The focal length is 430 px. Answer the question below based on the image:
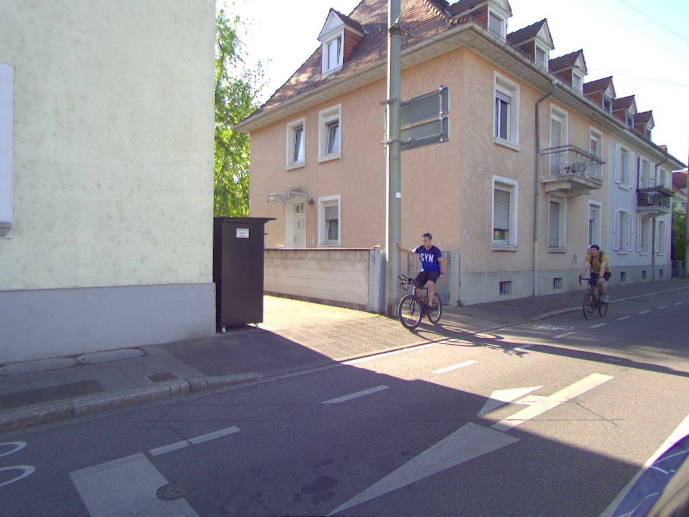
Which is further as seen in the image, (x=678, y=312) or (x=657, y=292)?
(x=657, y=292)

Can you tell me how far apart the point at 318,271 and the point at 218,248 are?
14.5 ft

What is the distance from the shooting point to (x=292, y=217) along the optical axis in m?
18.5

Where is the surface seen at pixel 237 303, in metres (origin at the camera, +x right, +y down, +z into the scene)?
(-1.89, 0.76, 7.45)

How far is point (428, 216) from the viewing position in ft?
43.2

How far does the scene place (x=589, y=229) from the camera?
62.4 ft

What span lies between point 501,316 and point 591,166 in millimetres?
9023

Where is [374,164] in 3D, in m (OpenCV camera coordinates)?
(1.02, -3.11, 14.72)

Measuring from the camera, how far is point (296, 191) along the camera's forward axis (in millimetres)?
17178

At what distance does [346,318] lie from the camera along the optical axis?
9046 mm

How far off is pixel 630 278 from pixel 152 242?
24.4 meters

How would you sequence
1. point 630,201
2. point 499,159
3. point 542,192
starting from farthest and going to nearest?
point 630,201 → point 542,192 → point 499,159

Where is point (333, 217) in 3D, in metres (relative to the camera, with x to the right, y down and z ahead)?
(-0.47, -1.54, 16.59)

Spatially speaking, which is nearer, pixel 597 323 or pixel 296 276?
pixel 597 323

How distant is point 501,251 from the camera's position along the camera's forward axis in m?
13.9

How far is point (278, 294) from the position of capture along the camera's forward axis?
42.6ft

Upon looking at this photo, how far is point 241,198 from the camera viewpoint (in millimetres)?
27713

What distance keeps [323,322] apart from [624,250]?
1993 centimetres

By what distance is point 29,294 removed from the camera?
17.4ft

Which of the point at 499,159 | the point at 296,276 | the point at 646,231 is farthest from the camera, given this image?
the point at 646,231

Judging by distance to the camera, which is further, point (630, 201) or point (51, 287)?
point (630, 201)

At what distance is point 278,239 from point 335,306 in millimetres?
9039

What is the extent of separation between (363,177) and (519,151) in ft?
17.1
